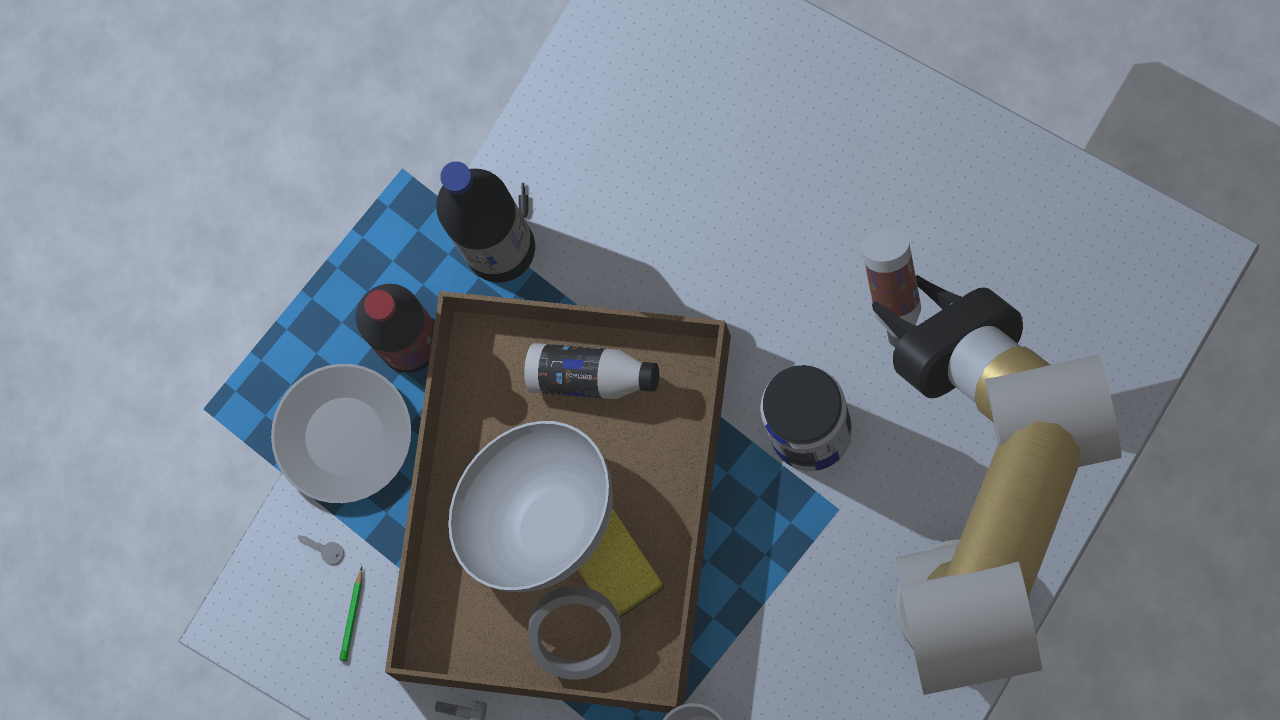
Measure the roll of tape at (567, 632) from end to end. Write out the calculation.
Real span ≈ 9.4 cm
Endpoints: (528, 632), (620, 632)
Apparent span = 620 - 528 = 92 px
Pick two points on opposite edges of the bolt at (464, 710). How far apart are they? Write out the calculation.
Real span ≈ 5.6 cm
Endpoints: (434, 710), (486, 710)
Apparent span = 486 - 434 = 52 px
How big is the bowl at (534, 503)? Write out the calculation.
Real span ≈ 18.5 cm
Endpoints: (467, 572), (594, 444)
Apparent span = √((594 - 467)² + (572 - 444)²) = 180 px
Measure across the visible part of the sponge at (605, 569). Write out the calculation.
Real span ≈ 6.4 cm
Endpoints: (587, 582), (638, 547)
Apparent span = √((638 - 587)² + (582 - 547)²) = 62 px
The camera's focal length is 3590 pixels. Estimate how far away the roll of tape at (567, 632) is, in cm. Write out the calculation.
Distance from the camera = focal length × real span / apparent span = 3590 × 9.4 / 92 = 366.8 cm
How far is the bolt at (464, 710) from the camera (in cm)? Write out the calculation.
Distance from the camera = focal length × real span / apparent span = 3590 × 5.6 / 52 = 386.6 cm
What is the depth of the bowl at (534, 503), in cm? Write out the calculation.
Distance from the camera = focal length × real span / apparent span = 3590 × 18.5 / 180 = 369.0 cm
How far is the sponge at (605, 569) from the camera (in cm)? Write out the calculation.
Distance from the camera = focal length × real span / apparent span = 3590 × 6.4 / 62 = 370.6 cm
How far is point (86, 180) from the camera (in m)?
4.73
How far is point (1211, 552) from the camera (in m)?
4.47
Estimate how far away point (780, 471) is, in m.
3.73
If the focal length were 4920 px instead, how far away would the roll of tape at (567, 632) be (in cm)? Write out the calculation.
Distance from the camera = focal length × real span / apparent span = 4920 × 9.4 / 92 = 502.7 cm
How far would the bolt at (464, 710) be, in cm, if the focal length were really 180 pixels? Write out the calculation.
Distance from the camera = focal length × real span / apparent span = 180 × 5.6 / 52 = 19.4 cm
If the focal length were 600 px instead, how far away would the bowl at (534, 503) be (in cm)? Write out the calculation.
Distance from the camera = focal length × real span / apparent span = 600 × 18.5 / 180 = 61.7 cm
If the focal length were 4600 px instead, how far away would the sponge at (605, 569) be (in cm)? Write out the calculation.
Distance from the camera = focal length × real span / apparent span = 4600 × 6.4 / 62 = 474.8 cm
